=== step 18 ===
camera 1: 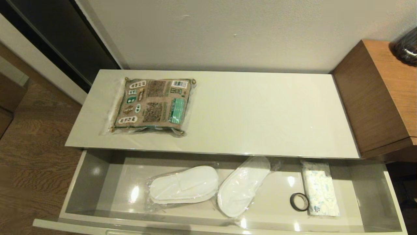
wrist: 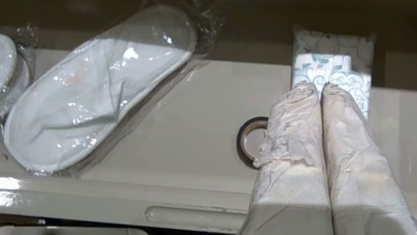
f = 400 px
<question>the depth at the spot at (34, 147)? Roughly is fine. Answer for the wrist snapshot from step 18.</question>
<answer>0.53m.</answer>
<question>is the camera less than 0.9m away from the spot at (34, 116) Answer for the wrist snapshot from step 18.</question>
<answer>Yes.</answer>
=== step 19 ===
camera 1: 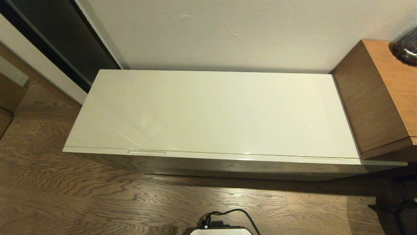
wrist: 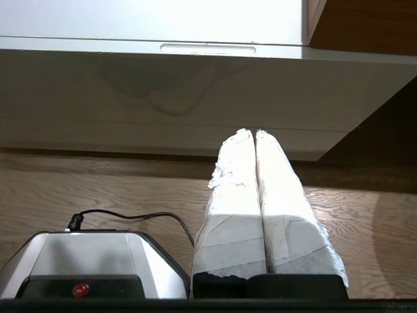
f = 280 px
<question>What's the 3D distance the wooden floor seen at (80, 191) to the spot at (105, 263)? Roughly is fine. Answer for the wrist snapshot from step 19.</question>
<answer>0.38m.</answer>
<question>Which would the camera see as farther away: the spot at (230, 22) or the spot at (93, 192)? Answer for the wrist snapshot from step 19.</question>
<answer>The spot at (93, 192).</answer>
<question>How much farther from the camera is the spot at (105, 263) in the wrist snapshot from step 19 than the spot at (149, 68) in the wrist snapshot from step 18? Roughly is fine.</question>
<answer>0.09m.</answer>
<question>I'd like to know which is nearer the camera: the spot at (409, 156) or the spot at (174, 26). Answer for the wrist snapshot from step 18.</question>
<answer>The spot at (409, 156).</answer>
